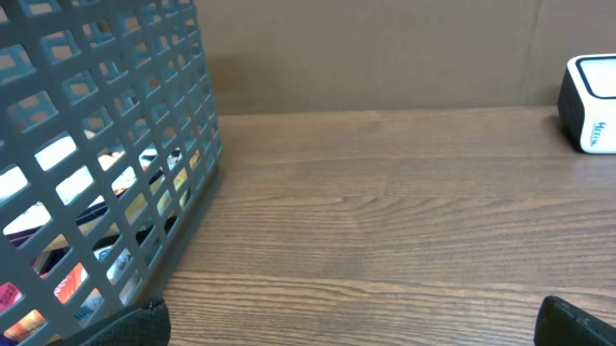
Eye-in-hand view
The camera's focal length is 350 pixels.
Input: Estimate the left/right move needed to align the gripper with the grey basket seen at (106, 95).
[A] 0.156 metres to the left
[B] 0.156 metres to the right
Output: A
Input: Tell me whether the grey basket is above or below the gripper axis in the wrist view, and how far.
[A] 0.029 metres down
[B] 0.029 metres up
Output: B
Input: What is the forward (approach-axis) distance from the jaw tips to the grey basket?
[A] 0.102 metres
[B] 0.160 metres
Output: B
